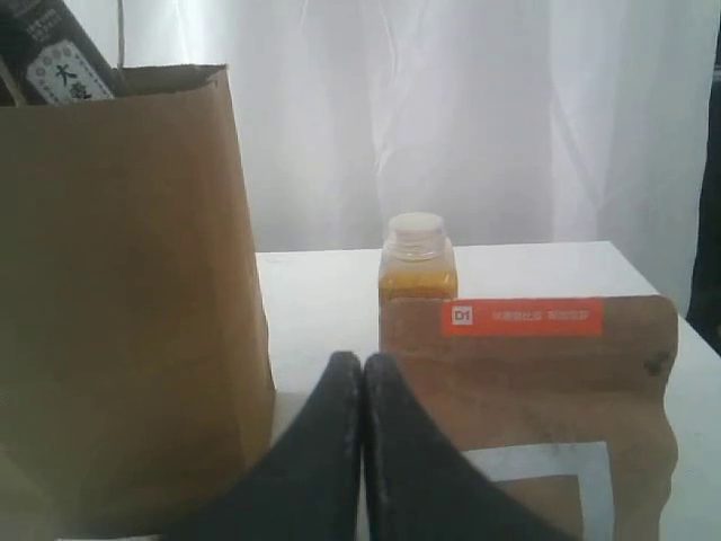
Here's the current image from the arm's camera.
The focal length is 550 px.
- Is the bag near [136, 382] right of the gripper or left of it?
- Left
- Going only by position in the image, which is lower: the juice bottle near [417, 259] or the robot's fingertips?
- The robot's fingertips
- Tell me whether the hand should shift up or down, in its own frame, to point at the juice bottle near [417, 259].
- Down
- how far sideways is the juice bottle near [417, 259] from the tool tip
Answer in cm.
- Right 4.2 centimetres
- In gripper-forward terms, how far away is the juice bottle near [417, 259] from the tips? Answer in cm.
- Approx. 24.0 centimetres
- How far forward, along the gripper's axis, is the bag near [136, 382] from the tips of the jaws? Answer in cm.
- Approx. 13.1 centimetres
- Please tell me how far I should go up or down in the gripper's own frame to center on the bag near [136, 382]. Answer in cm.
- Down 8.5 centimetres
